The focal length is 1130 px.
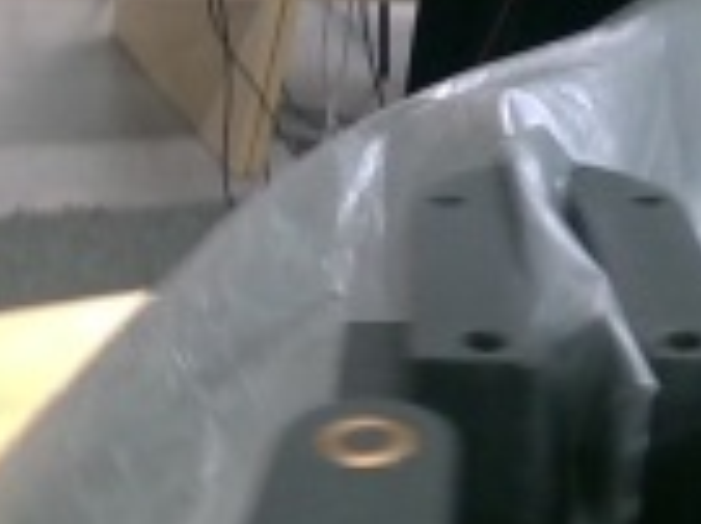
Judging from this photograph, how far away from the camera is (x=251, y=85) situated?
5.929 feet

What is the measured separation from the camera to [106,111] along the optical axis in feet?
6.557

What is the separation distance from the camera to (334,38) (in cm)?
238.2

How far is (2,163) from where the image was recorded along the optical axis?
177.5 centimetres

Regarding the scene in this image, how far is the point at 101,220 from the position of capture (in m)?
1.709

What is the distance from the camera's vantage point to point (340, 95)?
85.41 inches

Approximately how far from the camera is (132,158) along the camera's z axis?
1885mm
